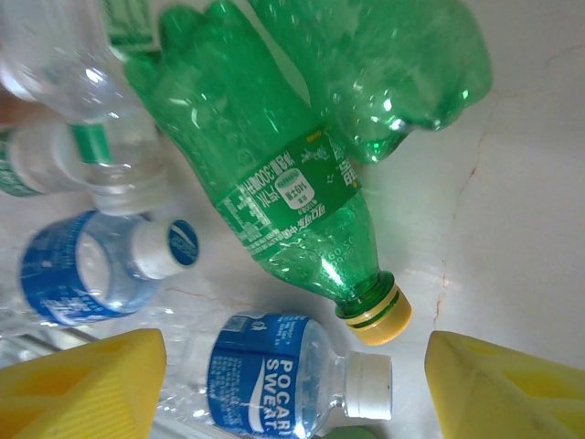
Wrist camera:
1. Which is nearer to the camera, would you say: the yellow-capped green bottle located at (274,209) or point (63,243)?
the yellow-capped green bottle located at (274,209)
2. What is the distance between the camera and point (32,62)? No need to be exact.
about 6 in
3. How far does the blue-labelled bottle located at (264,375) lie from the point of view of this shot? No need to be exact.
about 7 in
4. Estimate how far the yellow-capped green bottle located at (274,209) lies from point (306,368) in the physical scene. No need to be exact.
about 3 in
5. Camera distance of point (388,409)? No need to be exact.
about 7 in
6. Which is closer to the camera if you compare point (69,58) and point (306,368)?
point (69,58)
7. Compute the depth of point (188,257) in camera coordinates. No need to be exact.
about 7 in
